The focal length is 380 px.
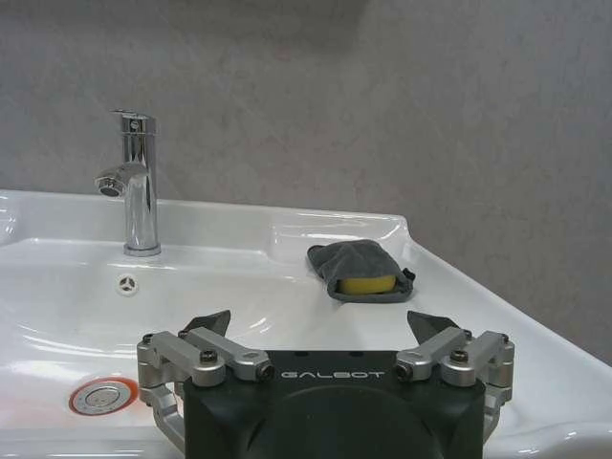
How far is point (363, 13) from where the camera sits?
22.12 inches

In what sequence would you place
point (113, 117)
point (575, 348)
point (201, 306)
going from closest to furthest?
point (575, 348) < point (201, 306) < point (113, 117)

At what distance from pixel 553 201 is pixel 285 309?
525 mm

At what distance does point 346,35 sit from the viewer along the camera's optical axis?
0.567 m

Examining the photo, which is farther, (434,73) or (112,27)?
(434,73)

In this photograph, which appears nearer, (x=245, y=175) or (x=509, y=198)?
(x=245, y=175)

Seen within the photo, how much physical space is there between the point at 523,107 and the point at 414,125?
0.191 metres

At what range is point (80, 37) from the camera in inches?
20.98

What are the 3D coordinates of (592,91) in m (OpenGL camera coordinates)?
(0.495, 0.237, -0.621)

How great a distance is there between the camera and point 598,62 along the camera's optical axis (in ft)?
2.005

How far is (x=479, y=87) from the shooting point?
1.983ft

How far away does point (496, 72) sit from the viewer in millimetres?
601

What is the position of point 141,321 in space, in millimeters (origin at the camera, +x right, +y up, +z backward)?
(-209, -119, -490)

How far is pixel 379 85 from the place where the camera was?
0.588m

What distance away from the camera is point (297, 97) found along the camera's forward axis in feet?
1.903

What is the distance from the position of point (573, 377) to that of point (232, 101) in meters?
0.526

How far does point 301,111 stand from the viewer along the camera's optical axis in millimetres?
585

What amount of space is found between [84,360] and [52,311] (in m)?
0.079

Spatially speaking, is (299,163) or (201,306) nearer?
(201,306)

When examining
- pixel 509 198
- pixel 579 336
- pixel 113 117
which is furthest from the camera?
pixel 579 336

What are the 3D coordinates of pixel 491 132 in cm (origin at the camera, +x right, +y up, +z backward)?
(32.3, 16.7, -62.3)

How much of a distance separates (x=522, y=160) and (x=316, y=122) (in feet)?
1.202

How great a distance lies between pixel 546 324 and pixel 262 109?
0.668 meters
